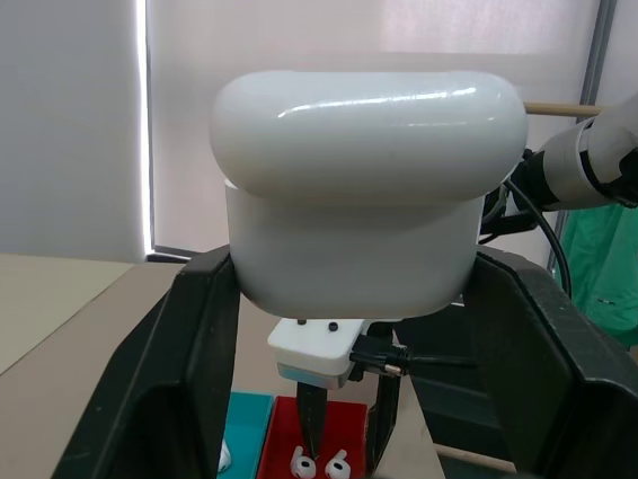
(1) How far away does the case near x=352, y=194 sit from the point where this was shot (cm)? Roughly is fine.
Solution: 8
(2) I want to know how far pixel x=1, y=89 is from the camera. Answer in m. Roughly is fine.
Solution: 0.84
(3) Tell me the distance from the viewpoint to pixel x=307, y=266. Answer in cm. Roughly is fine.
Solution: 9
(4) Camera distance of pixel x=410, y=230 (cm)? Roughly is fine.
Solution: 9
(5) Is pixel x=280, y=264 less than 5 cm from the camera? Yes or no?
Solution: No
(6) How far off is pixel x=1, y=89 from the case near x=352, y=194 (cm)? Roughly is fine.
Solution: 103
